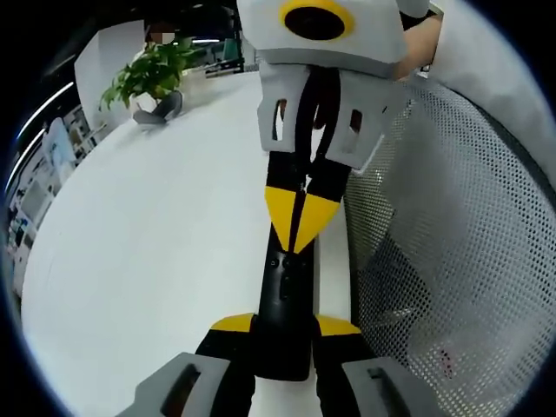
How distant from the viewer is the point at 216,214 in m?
0.188

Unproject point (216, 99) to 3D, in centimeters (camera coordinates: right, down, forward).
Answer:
(-24.6, -43.4, 49.6)

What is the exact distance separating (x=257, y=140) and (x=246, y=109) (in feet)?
0.654

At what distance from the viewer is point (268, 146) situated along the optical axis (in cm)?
11.3

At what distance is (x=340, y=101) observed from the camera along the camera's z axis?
0.299ft

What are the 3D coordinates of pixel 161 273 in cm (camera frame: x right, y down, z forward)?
(-12.4, 4.8, 14.5)

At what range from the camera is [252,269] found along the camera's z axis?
15.2 cm

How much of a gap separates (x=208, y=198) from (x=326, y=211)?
0.480 ft

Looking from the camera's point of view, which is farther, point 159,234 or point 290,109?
point 159,234

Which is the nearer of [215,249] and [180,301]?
[180,301]

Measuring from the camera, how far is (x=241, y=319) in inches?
3.76

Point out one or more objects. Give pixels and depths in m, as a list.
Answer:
- white table (148, 252): 0.158 m

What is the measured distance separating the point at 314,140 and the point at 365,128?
20.2 cm

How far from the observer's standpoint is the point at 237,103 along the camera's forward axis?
1.419ft

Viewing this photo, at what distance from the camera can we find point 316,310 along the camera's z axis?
13.4 cm

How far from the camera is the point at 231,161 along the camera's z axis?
0.806ft

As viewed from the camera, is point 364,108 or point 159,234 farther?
point 159,234

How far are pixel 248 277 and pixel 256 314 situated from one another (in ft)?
0.105
